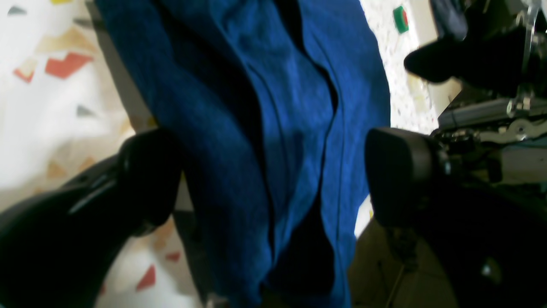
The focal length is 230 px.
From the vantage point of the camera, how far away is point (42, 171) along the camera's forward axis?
0.08 meters

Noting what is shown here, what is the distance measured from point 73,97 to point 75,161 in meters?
0.03

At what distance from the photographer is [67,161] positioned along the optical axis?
3.35 inches

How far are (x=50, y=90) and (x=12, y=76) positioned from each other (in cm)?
1.0

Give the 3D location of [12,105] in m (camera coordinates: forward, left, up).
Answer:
(0.075, 0.088, 0.017)

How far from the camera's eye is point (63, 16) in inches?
3.46

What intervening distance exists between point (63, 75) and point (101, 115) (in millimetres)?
18

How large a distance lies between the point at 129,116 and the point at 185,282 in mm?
77

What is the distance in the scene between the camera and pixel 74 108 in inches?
3.48

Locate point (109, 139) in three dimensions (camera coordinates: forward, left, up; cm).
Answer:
(9.5, 6.9, 0.7)

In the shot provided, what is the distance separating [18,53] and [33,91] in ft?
0.04

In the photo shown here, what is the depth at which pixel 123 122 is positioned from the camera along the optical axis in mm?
99

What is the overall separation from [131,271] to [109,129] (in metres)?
0.06

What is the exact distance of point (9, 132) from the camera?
0.243 feet

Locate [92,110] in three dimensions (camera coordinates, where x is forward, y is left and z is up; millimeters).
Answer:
(92, 74, 19)

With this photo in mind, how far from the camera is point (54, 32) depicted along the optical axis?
86 mm

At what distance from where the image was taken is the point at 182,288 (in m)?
0.10

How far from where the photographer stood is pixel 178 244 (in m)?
0.10

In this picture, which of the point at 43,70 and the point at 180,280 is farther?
the point at 180,280

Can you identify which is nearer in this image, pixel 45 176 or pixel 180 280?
pixel 45 176
